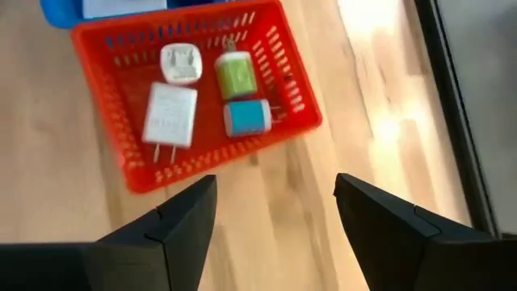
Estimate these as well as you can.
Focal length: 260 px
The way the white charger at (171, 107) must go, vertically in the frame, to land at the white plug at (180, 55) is up.
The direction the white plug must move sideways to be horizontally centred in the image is right.
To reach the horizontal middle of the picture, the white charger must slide right.
